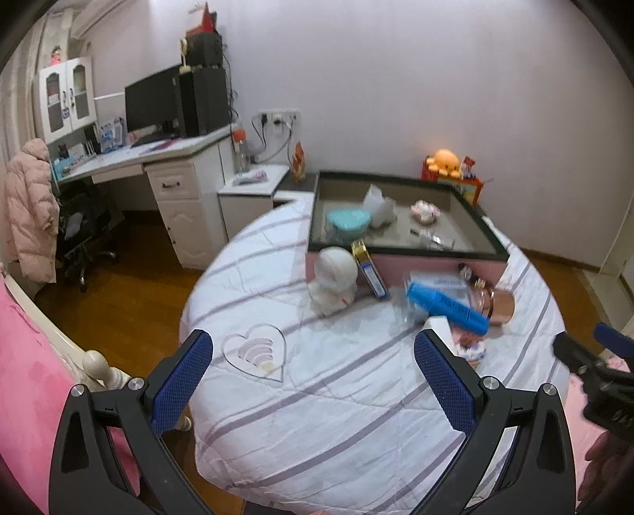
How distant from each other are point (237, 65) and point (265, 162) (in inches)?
26.00

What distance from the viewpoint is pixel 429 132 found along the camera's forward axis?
1.14 metres

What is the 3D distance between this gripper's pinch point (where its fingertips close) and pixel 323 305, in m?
0.13

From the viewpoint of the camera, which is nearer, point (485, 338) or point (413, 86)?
point (485, 338)

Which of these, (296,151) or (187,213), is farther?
(296,151)

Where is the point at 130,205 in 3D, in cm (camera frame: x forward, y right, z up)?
(182.5, -171.8, 53.0)

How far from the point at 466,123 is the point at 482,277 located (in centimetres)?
130.3

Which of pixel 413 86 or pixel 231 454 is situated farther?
pixel 413 86

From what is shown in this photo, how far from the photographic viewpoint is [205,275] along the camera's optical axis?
312 mm

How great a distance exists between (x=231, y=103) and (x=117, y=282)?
4.455 feet

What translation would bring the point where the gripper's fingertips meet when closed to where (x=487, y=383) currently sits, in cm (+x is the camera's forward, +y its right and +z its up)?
(-7.0, 6.2, -0.8)

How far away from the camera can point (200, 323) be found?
249mm

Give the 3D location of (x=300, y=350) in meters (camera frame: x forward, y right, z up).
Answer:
(0.228, -0.010, -0.087)

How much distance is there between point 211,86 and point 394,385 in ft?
4.49

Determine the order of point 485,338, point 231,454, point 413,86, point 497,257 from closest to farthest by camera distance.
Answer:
point 231,454, point 485,338, point 497,257, point 413,86

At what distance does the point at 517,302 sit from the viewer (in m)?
0.26

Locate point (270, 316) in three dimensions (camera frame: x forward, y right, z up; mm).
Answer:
(259, -44, -60)

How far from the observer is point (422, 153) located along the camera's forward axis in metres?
1.22

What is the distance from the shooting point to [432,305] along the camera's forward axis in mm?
222

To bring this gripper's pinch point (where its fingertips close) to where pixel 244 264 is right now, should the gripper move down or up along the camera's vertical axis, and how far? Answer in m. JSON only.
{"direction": "up", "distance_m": 0.030}

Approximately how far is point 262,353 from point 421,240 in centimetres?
27.1

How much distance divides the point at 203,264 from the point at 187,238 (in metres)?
0.19

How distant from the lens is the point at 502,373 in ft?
0.61

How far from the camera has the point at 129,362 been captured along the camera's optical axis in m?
0.87

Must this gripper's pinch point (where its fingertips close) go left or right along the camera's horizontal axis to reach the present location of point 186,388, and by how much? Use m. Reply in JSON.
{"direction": "left", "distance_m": 0.048}

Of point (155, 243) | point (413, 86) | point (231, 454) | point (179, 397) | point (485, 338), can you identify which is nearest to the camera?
point (179, 397)

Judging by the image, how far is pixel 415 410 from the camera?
0.17 metres
